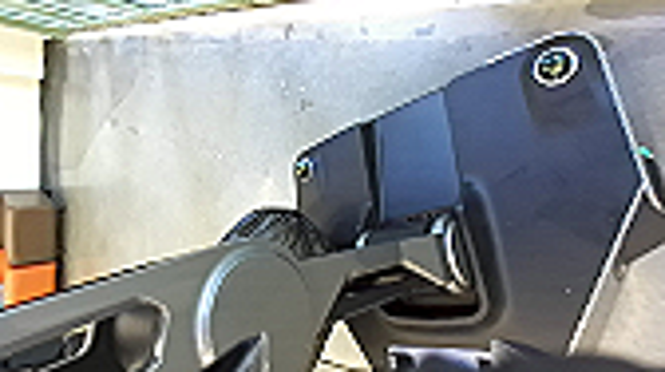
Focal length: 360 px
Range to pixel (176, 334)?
about 24.8 cm
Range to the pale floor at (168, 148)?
about 193.0 cm
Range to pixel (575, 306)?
about 48.8 cm
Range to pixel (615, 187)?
about 46.0 cm
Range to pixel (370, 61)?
about 104.1 cm
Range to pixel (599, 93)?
about 47.6 cm
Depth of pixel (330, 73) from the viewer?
about 114.3 cm
